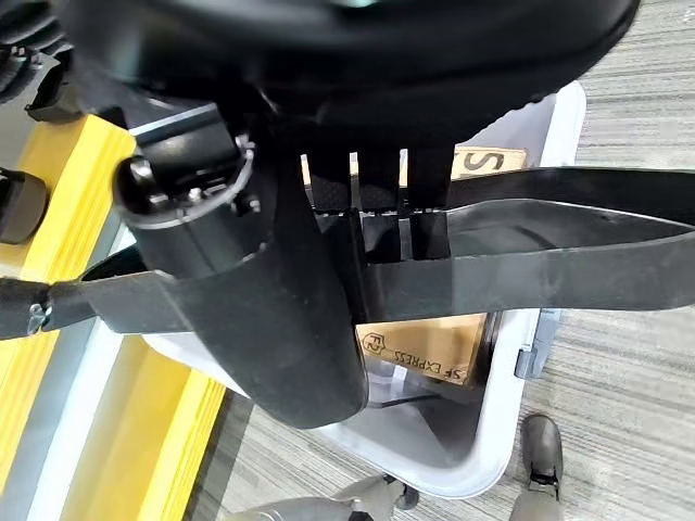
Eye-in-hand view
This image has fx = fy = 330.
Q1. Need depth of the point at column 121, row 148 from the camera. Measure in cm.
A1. Looks like 55.1 centimeters.

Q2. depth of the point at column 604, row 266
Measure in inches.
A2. 3.5 inches or so.

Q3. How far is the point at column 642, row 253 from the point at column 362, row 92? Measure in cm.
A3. My estimate is 8.7 centimeters.

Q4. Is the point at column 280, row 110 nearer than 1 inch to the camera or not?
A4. no

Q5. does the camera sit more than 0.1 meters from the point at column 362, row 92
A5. no

